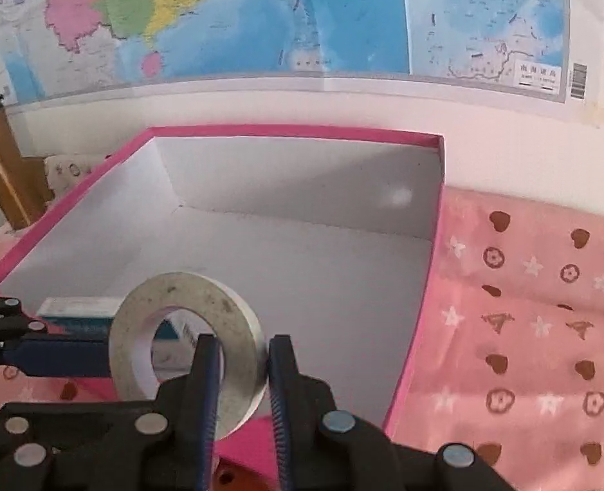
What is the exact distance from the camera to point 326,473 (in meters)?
0.070

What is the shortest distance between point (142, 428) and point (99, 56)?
478 millimetres

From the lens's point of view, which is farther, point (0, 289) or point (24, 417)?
point (0, 289)

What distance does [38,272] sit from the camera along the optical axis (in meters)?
0.276

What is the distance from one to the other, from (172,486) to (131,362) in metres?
0.073

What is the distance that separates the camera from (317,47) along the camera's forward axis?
0.309m

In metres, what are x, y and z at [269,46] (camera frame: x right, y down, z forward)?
(-0.025, -0.180, 0.325)

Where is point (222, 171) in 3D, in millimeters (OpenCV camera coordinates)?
(-79, -74, 387)

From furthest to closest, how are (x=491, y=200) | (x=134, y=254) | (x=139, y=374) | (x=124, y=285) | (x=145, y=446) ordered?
(x=134, y=254), (x=124, y=285), (x=491, y=200), (x=139, y=374), (x=145, y=446)

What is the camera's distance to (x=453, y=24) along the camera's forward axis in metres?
0.253

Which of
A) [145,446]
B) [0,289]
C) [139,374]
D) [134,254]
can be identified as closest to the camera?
[145,446]

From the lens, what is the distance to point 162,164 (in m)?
0.406

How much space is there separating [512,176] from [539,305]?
11.2cm

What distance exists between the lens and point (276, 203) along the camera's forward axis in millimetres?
390

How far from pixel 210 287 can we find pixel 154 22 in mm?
355

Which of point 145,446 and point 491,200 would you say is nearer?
point 145,446

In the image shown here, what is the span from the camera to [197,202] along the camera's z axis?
0.431 metres

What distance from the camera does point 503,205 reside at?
1.006 ft

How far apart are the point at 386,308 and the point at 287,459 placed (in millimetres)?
239

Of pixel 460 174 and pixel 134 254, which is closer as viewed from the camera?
pixel 460 174

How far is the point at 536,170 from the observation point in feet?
0.966

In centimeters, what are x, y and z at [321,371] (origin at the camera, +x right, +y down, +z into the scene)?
(1.5, 8.7, 26.6)

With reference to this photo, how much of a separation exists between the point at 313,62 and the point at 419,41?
3.75 inches
